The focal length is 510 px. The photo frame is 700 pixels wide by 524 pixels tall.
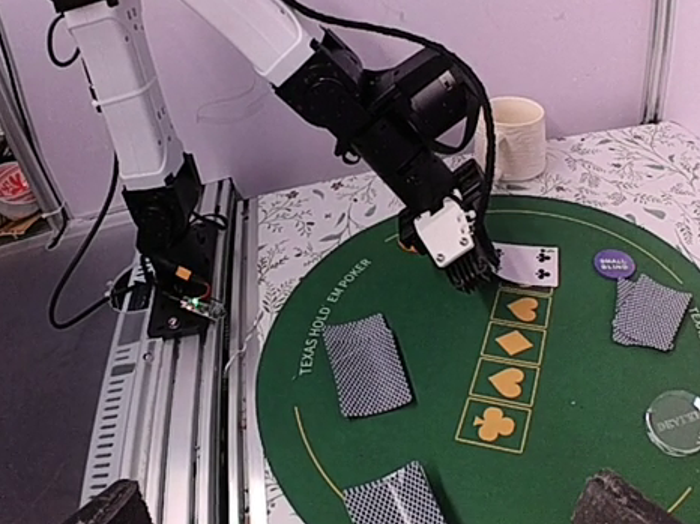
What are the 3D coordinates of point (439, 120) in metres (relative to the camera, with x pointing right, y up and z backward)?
(0.077, 0.121, -0.424)

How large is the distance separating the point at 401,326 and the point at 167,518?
0.280 meters

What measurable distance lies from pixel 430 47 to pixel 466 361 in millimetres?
279

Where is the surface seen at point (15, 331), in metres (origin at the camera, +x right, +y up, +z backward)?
(-0.441, -0.093, -0.574)

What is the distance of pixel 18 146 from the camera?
0.652 metres

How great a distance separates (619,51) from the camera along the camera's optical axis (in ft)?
2.337

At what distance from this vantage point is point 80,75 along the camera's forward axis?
62.7 cm

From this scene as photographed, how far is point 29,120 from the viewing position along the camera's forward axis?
0.647 m

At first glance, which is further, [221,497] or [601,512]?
[221,497]

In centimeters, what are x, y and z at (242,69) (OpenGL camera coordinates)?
(-15.1, 26.9, -67.4)

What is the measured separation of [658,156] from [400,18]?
1.408 feet

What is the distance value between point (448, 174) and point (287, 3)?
211 millimetres

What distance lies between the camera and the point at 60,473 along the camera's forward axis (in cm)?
40.7

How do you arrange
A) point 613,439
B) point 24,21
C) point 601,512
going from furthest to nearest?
point 24,21 > point 613,439 > point 601,512

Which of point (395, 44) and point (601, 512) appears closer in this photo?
point (601, 512)

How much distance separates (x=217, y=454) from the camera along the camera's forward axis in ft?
1.365

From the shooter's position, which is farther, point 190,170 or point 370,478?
point 190,170

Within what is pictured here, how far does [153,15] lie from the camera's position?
604 mm

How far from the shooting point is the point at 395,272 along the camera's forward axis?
554 millimetres

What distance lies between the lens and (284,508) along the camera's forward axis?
0.370 meters

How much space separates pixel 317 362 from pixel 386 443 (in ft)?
0.365

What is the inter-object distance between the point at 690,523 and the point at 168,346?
513 mm

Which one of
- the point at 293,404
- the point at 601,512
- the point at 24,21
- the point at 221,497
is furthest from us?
the point at 24,21
